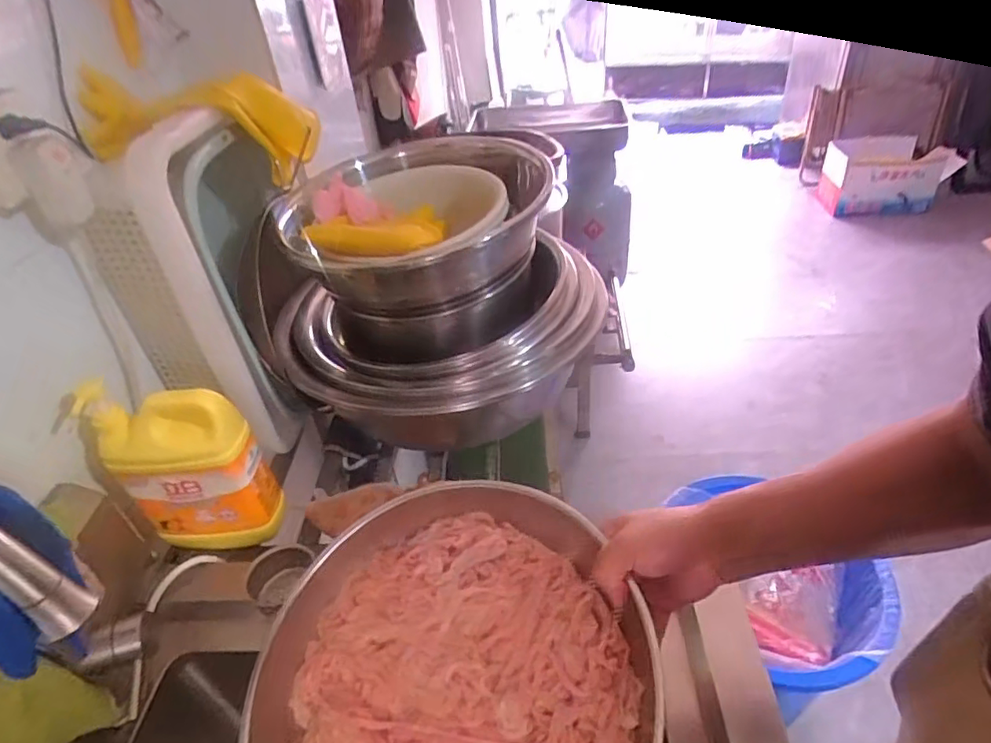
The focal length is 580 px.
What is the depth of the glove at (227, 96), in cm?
73.0
